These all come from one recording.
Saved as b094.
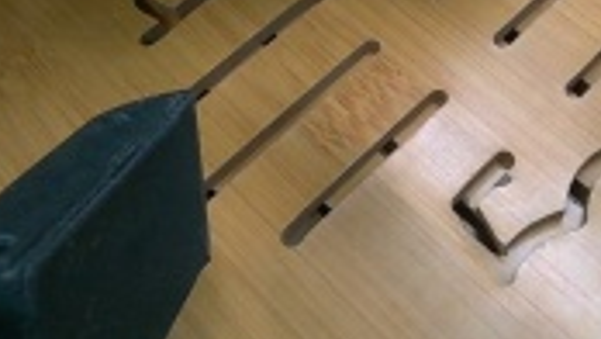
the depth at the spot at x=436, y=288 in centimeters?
11.1 cm.
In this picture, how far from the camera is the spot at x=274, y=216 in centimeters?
12.0 cm.
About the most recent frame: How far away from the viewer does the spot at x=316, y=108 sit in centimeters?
12.6 cm.
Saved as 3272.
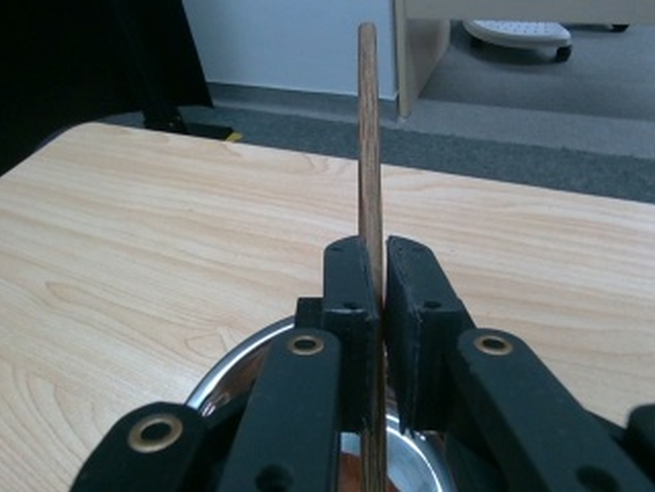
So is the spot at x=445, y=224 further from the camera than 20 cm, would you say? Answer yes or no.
Yes.
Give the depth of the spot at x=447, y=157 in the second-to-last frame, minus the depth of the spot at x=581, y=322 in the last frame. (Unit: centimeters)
-11.1 cm.
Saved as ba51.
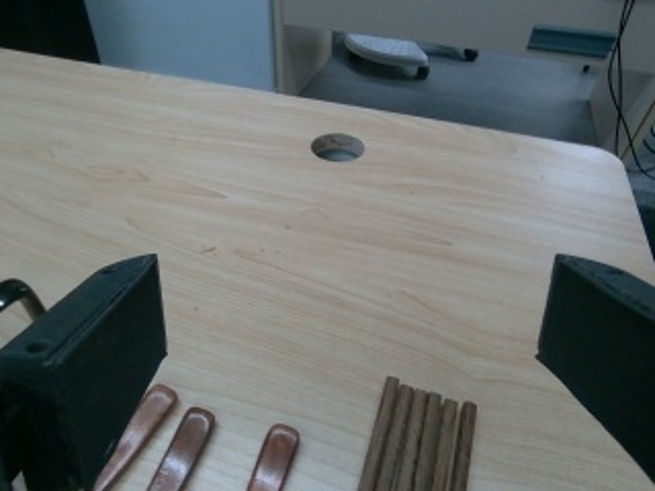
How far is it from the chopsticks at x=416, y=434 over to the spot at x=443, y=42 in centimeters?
139.5 cm.
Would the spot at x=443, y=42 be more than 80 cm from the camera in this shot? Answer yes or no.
Yes.
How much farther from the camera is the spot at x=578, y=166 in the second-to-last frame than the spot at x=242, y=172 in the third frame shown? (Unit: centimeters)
82.6 cm.
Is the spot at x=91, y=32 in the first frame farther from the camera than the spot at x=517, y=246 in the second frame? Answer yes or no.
No.
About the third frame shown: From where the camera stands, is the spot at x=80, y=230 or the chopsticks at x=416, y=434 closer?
The chopsticks at x=416, y=434.
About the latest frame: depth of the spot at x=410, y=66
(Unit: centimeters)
190.2 cm.
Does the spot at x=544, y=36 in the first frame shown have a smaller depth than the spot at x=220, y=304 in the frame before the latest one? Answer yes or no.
Yes.
